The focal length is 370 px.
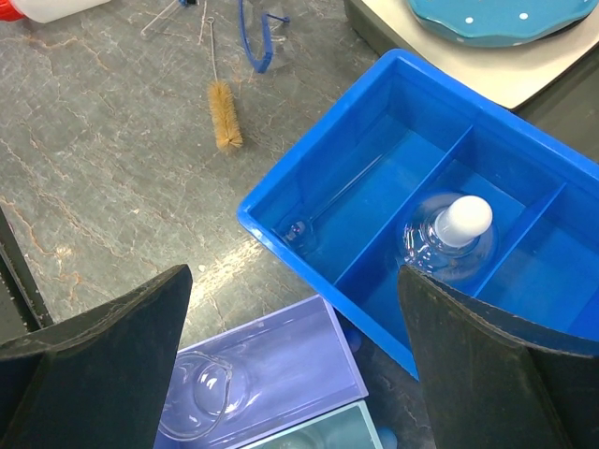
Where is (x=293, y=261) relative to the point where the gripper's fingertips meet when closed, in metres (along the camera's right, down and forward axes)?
(-0.001, 0.005, 0.110)

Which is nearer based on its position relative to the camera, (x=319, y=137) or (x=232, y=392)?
(x=319, y=137)

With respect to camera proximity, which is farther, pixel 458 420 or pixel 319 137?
pixel 319 137

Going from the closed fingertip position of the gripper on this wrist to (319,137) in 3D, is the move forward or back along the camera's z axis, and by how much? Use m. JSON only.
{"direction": "forward", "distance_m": 0.139}

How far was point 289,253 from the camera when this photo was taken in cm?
26.0

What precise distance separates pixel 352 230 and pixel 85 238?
0.274 metres

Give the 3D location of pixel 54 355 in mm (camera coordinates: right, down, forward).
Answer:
(-45, 24, 67)

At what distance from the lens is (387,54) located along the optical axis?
0.303 meters

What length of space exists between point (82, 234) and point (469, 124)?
0.387m

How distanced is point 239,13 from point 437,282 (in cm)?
44.5

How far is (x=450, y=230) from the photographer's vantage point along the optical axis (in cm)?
24.5

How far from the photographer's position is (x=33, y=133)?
42.7cm

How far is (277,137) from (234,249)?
5.03 inches

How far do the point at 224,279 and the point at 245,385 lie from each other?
0.097m

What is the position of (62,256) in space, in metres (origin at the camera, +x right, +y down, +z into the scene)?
(-0.244, 0.032, 0.375)

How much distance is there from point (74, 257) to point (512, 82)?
45.9 centimetres

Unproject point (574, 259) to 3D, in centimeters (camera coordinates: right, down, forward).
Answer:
(23.9, 3.0, 31.3)

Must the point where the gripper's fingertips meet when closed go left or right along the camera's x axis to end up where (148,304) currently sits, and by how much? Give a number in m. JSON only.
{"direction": "left", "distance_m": 0.042}

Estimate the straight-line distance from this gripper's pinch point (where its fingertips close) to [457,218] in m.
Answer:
0.137

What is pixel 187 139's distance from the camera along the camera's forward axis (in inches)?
15.75

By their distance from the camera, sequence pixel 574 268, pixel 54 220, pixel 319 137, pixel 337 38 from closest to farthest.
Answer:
pixel 319 137, pixel 574 268, pixel 54 220, pixel 337 38

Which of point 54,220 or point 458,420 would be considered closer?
point 458,420

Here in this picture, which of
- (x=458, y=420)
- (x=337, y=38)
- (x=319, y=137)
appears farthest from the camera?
(x=337, y=38)

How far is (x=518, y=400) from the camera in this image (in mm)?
70

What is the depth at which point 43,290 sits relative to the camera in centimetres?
36.6

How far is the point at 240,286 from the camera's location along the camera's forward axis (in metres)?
0.345

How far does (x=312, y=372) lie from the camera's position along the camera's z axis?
1.019ft
